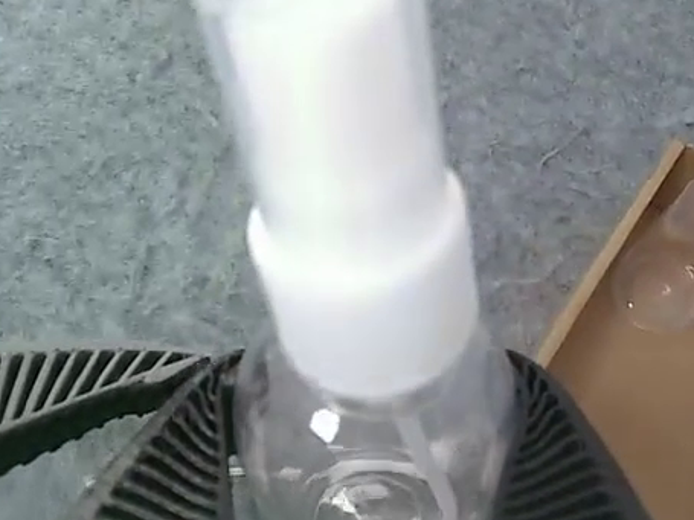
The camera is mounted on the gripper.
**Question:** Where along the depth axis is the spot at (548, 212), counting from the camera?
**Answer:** approx. 40.4 cm

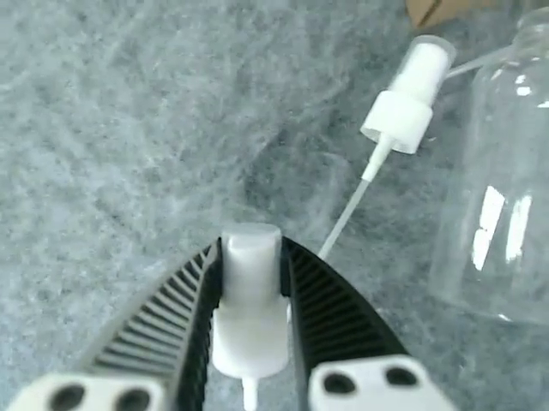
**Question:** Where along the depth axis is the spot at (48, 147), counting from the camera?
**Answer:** approx. 17.5 cm

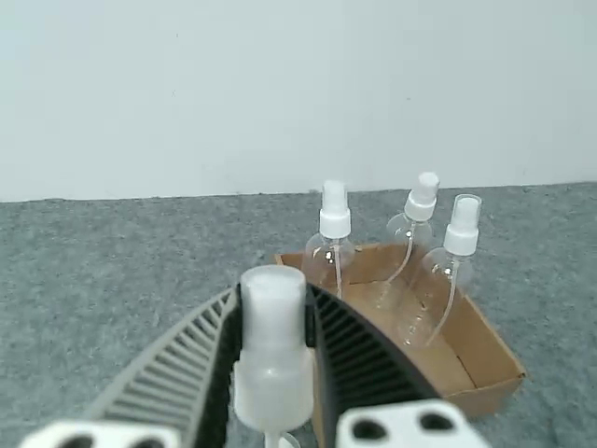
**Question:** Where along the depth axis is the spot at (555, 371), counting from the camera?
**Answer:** approx. 33.5 cm

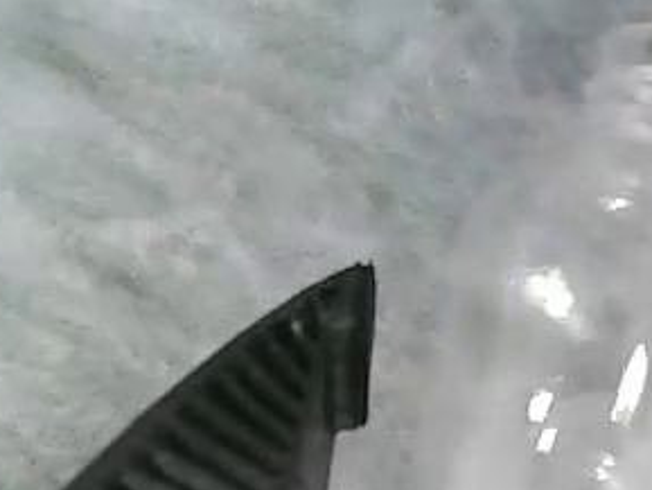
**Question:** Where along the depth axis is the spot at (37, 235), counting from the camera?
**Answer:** approx. 16.7 cm

